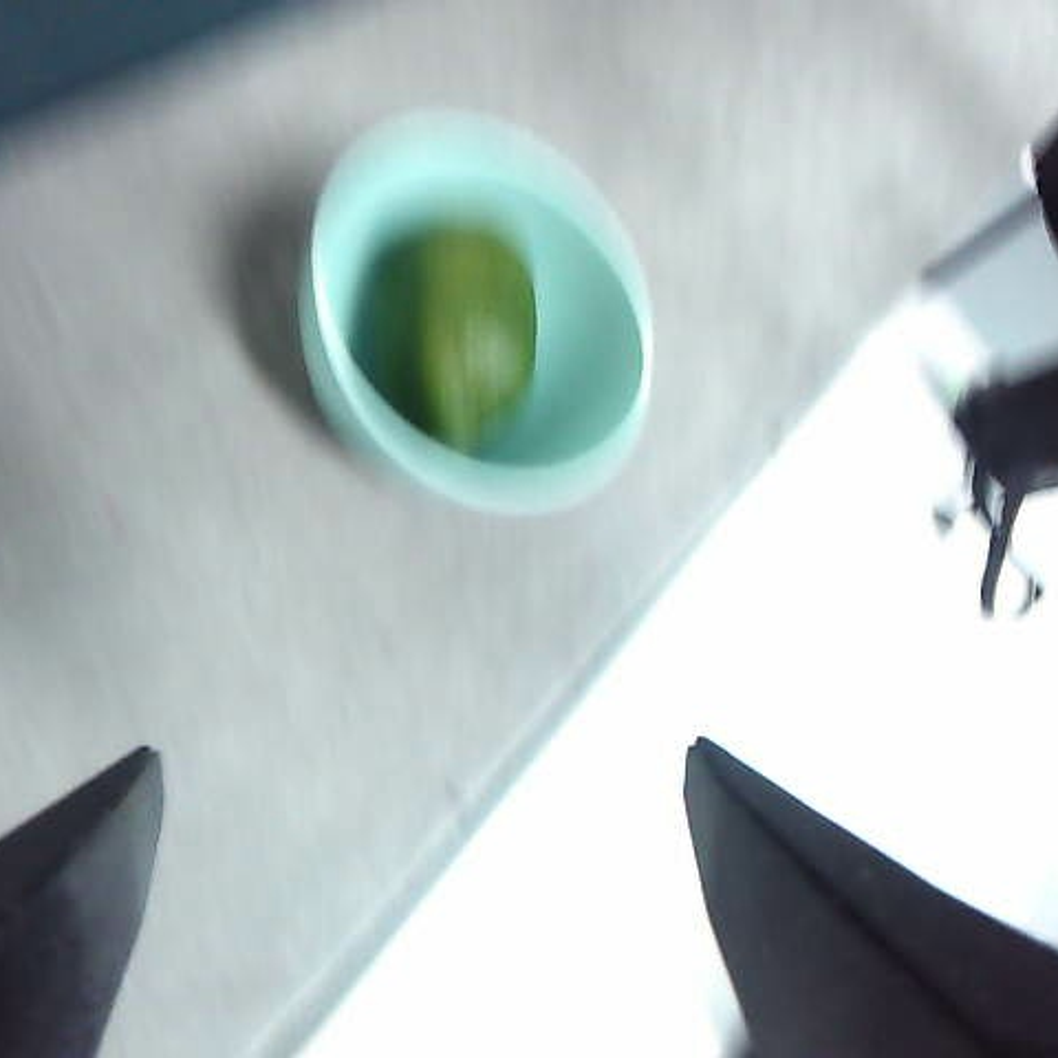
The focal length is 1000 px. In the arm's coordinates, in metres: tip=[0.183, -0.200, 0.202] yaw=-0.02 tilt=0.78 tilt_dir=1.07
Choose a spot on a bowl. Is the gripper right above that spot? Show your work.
Bowl: pixel (437, 166)
Where the gripper would land: (156, 823)
Offset right in the picture ~ 0.063 m
Offset up in the picture ~ 0.203 m
Picture right, in the arm's axes = (cos(yaw), sin(yaw)) = (cos(-0.02), sin(-0.02)) = (1.000, -0.020)
Picture up, in the arm's axes = (-sin(yaw), cos(yaw)) = (0.020, 1.000)
Move = offset right * picture right + offset up * picture up = 0.063 * (1.000, -0.020) + 0.203 * (0.020, 1.000) = (0.067, 0.202) m
Goal = tip + move = (0.183, -0.200) + (0.067, 0.202) = (0.250, 0.002) m
Distance to move = sqrt(0.067**2 + 0.202**2) = 0.213 m
Lined up (within 0.02 m)? 0.213 >= 0.02, so no
